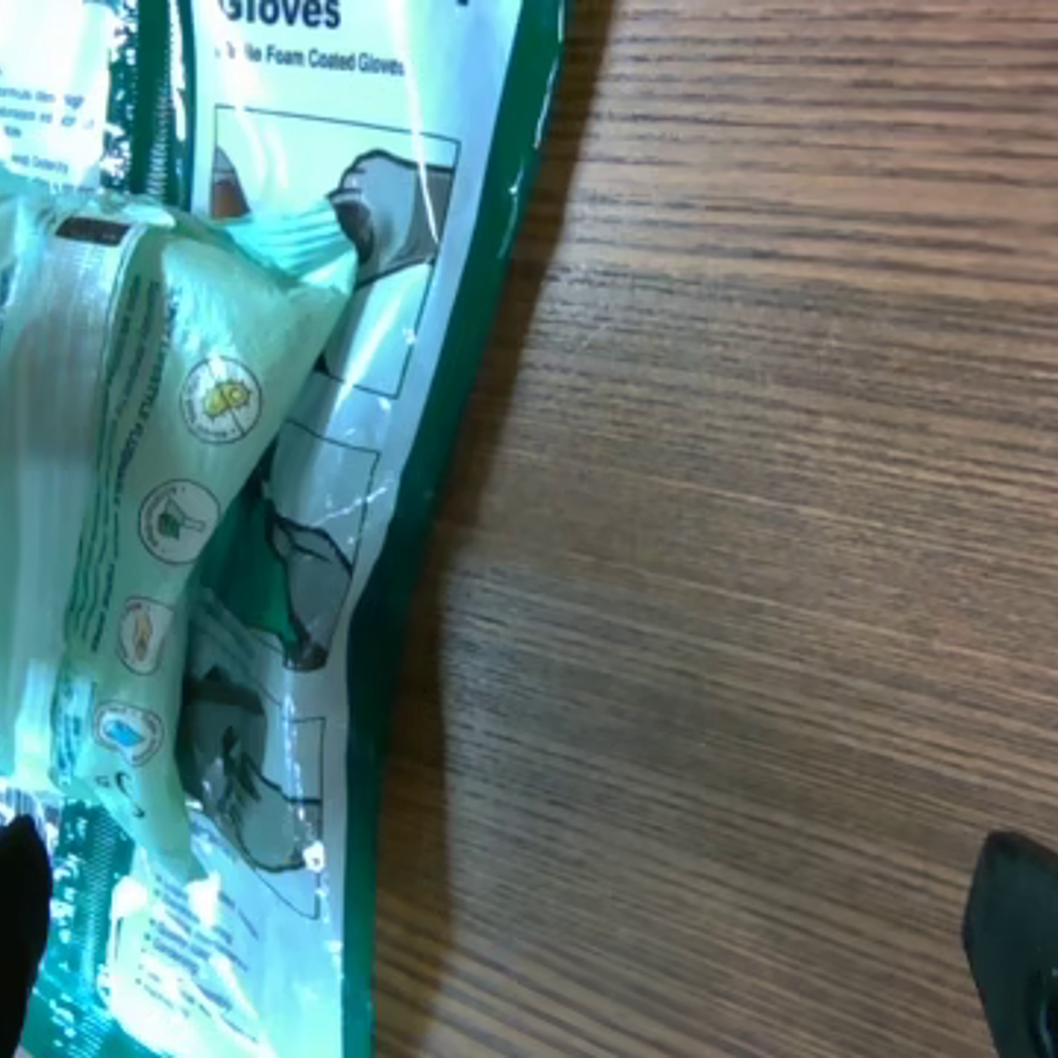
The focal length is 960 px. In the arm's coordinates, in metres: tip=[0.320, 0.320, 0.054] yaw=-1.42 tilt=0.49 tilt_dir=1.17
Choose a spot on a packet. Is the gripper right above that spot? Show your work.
Packet: at (362, 107)
Spot straight below the gripper: (677, 681)
Gap right in the image ≈ -0.047 m
Gap up in the image ≈ 0.088 m
Image right, in the arm's axes = (cos(yaw), sin(yaw)) = (cos(-1.42), sin(-1.42)) = (0.150, -0.989)
Image up, in the arm's axes = (-sin(yaw), cos(yaw)) = (0.989, 0.150)
Move = gap right · image right + gap up · image up = -0.047 · (0.150, -0.989) + 0.088 · (0.989, 0.150) = (0.080, 0.060) m
Target = tip + move = (0.320, 0.320) + (0.080, 0.060) = (0.400, 0.380) m
Distance to move = √(0.080² + 0.060²) = 0.100 m
Lined up (within 0.02 m)? 0.100 ≥ 0.02, so no
